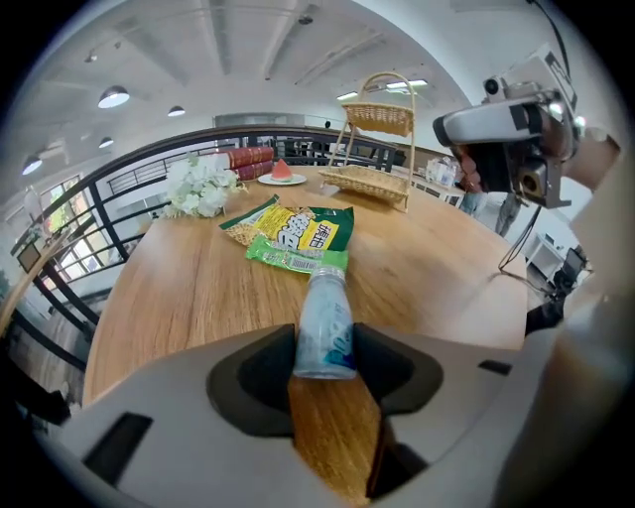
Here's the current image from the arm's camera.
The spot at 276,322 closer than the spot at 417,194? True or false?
True

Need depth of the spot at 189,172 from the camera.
189 millimeters

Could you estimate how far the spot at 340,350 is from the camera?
80 millimeters

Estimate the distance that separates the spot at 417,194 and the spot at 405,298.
567 millimeters

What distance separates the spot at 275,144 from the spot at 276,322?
6032 millimeters

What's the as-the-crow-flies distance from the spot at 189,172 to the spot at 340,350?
326 millimeters

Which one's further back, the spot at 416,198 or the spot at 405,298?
The spot at 416,198

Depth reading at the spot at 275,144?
4474 millimeters

